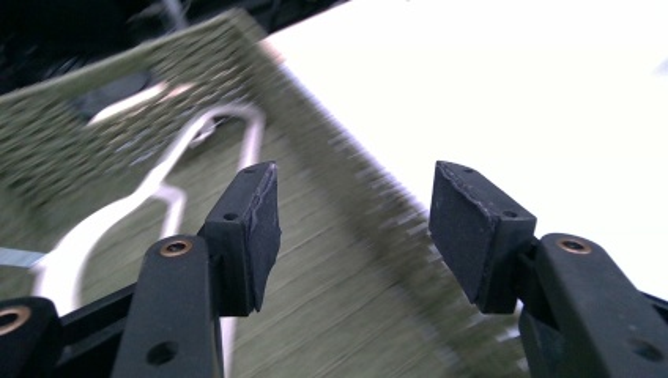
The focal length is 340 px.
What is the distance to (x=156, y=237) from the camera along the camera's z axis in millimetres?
319

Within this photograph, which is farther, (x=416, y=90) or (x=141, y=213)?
(x=416, y=90)

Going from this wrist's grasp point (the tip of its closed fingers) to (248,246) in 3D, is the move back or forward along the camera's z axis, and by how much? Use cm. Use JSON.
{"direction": "back", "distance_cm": 2.7}

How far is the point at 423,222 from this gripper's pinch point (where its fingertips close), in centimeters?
9.8

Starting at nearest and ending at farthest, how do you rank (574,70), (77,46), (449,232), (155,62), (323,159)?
(449,232), (323,159), (155,62), (574,70), (77,46)

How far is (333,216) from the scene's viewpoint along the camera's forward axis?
0.317 meters

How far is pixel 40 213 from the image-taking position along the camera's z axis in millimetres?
337

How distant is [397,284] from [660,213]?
256mm

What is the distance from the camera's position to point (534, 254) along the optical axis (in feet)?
0.261

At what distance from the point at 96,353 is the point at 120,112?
0.326 metres

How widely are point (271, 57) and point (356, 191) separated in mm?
133

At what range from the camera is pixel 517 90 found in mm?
412

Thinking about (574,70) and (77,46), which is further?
(77,46)

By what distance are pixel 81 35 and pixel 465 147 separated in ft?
5.245

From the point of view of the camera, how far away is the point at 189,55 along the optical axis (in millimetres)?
325

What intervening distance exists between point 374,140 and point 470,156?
0.336 ft

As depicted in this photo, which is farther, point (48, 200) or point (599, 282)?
point (48, 200)

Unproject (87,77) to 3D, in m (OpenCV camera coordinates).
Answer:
(-0.210, -0.095, 0.289)

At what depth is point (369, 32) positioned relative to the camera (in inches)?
19.74

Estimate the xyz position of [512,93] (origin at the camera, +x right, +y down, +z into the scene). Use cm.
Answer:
(21.5, -11.5, 40.9)

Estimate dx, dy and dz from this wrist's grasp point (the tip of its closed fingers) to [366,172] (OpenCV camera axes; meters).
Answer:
(0.016, -0.006, 0.118)

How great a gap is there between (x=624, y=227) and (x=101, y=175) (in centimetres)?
51.1

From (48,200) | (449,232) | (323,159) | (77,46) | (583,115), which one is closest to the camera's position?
(449,232)

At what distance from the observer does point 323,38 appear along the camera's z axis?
0.531m

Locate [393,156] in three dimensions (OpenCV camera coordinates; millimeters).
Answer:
(62, -35, 363)

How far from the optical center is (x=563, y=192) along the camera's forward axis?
328 mm

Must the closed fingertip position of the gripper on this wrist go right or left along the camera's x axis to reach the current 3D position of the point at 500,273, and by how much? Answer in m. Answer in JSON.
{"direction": "right", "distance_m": 0.035}
